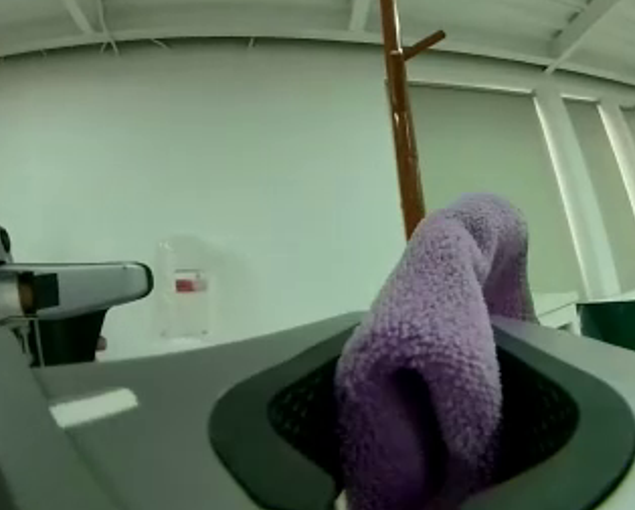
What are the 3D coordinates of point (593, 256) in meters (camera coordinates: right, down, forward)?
(2.022, 0.146, 1.722)

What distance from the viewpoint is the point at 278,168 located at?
5.839ft

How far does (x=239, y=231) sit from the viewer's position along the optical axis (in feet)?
5.71

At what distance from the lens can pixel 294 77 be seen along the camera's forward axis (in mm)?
1847

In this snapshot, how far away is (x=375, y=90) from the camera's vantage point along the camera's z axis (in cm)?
185.4

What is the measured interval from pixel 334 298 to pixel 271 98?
126.7 centimetres

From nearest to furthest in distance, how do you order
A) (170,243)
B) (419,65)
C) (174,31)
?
1. (170,243)
2. (174,31)
3. (419,65)

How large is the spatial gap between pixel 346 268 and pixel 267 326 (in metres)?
0.51

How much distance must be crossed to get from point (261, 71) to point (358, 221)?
3.876 feet

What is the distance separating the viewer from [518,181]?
187.7 cm

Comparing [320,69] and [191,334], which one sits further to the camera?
[320,69]

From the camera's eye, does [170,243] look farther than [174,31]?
No

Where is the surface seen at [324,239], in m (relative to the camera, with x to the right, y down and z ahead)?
(0.037, -0.082, 1.745)

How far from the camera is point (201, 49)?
1.86 m

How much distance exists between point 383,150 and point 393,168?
0.450ft

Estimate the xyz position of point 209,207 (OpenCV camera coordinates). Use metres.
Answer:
(-0.601, -0.239, 1.749)

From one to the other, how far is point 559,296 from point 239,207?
1792 mm

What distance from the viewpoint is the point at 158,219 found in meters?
1.73

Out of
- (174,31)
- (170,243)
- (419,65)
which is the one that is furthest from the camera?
(419,65)

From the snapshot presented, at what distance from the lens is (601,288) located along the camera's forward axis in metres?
1.69

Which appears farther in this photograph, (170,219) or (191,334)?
(170,219)

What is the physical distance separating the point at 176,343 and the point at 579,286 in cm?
257.0

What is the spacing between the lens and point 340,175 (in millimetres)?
1786
